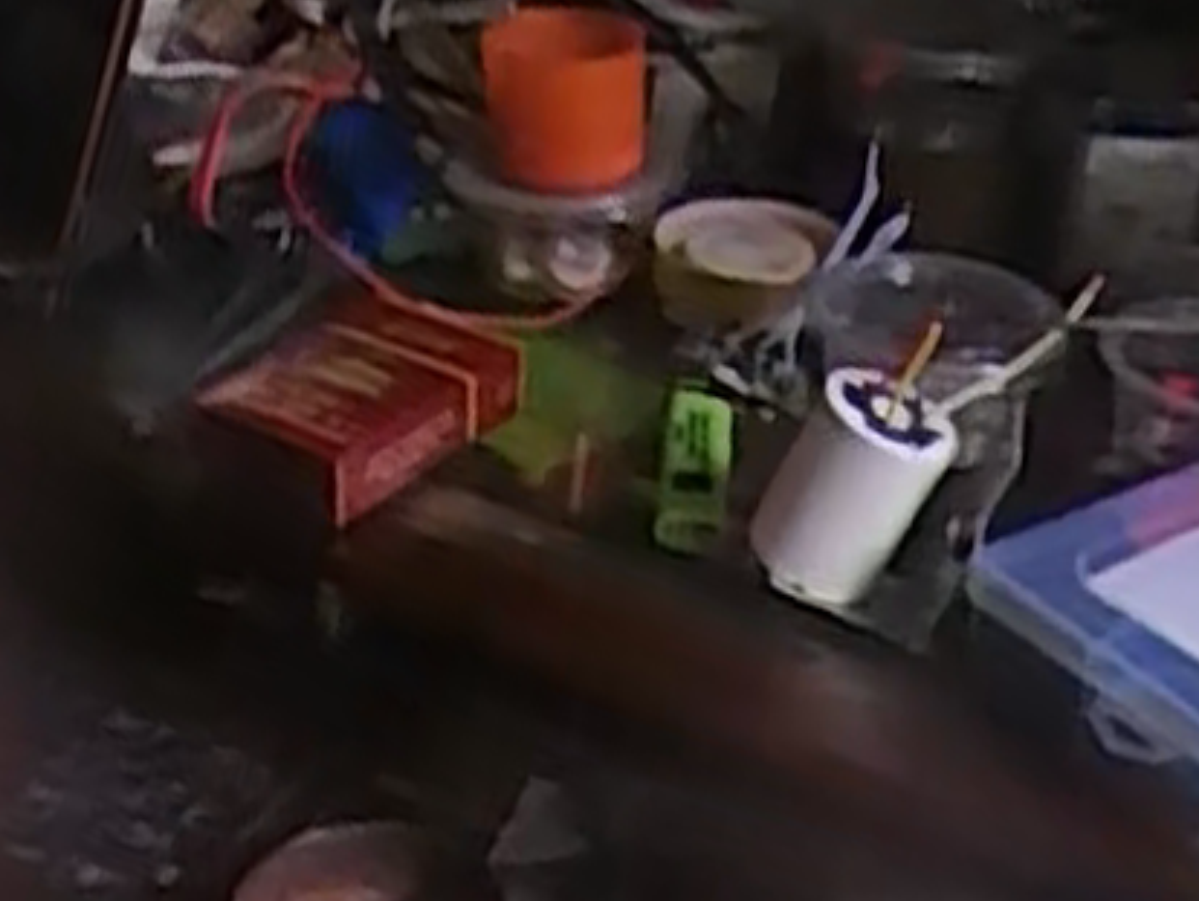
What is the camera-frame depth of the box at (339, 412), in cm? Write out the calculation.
Edges: (193, 402), (523, 362)
Real size across the line of sight ~ 9.8 cm
Apparent size = sqrt((523 - 193)**2 + (402 - 362)**2) = 332 px
Focal length ~ 2290 px
Distance = focal length * real size / apparent size = 2290 * 9.8 / 332 = 67.6 cm
